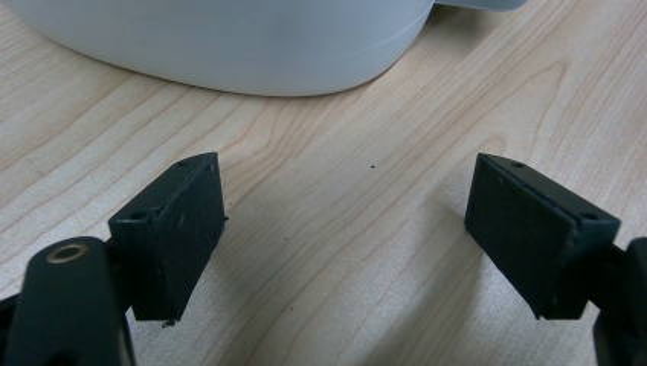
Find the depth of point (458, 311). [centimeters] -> 9.2 cm
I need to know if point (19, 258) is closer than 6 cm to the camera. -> no
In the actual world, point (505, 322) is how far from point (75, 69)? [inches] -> 6.8 in
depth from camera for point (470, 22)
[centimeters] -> 14.2 cm
